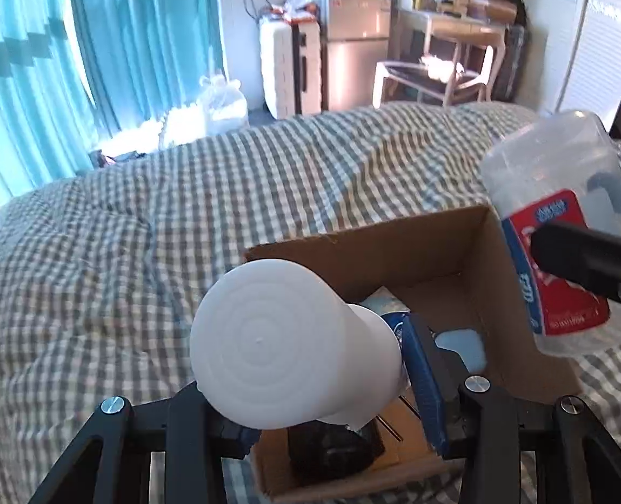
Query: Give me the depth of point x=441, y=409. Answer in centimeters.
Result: 7.1 centimeters
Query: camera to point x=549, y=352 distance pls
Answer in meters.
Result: 0.097 meters
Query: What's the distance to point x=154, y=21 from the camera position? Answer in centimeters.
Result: 150.6 centimeters
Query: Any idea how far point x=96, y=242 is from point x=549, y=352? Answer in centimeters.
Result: 48.9 centimeters
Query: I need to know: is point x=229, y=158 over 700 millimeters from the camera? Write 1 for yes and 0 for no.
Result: 0
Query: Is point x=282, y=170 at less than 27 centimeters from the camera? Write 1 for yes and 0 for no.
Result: 0
